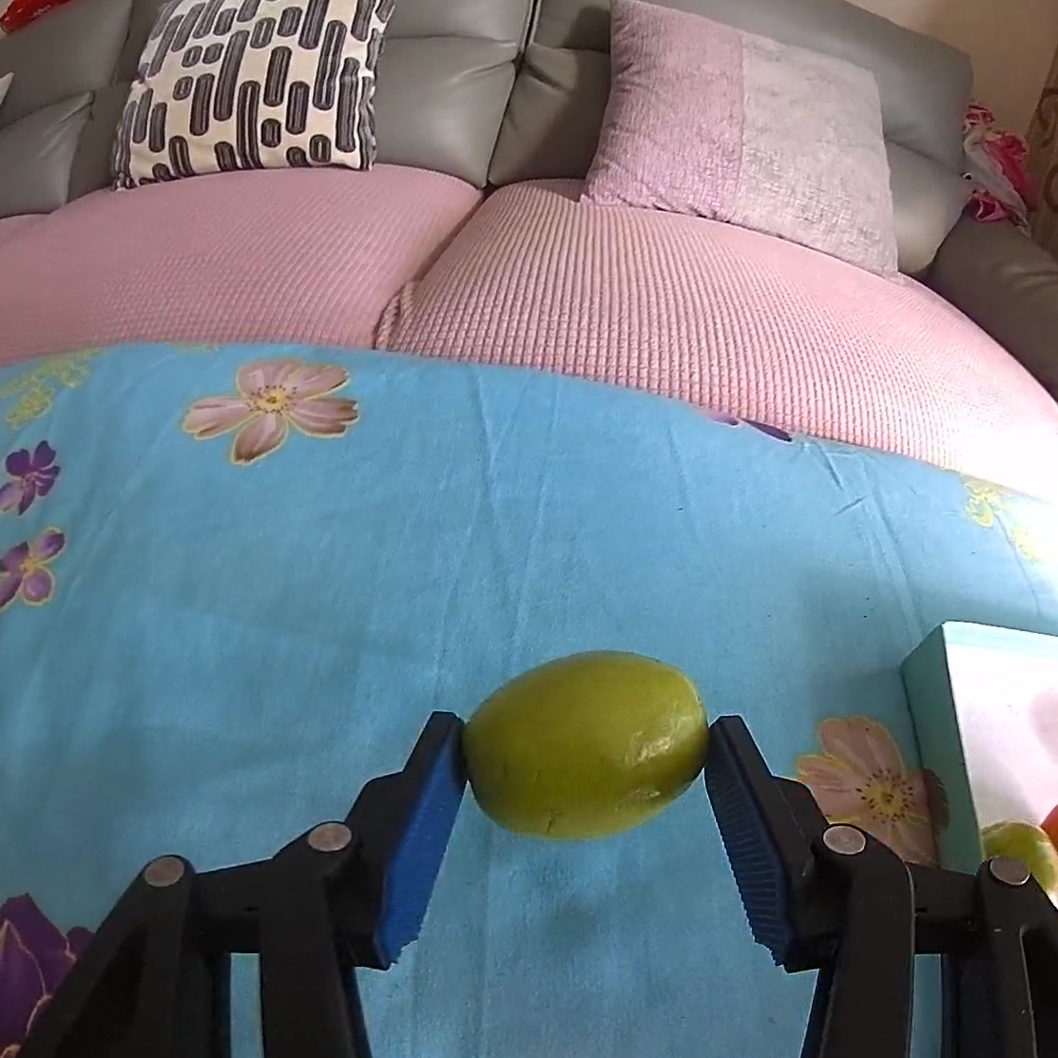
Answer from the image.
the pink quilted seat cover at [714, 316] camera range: 15.2 inches.
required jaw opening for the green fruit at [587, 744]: 1.9 inches.
